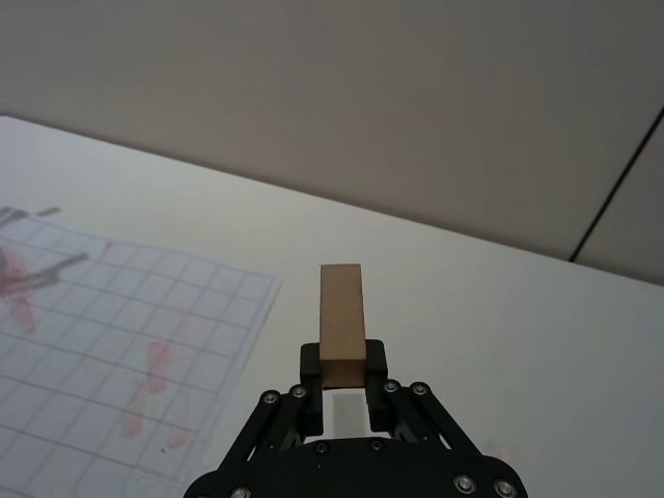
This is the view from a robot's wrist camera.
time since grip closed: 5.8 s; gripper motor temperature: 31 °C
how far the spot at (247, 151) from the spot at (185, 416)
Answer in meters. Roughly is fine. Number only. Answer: 0.30
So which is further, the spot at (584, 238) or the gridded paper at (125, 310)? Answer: spot at (584, 238)
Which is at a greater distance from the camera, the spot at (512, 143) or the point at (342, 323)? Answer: spot at (512, 143)
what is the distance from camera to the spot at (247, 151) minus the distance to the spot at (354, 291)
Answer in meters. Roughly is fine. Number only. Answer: 0.31
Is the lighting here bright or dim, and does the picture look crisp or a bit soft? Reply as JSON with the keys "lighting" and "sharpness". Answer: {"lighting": "dim", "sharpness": "a bit soft"}
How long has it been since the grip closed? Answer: 5.8 seconds
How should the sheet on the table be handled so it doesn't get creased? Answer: Lift it gently, keeping it flat.
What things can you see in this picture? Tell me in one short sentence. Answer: A black gripper holding a brown block, and a marked sheet of grid paper on a white table.
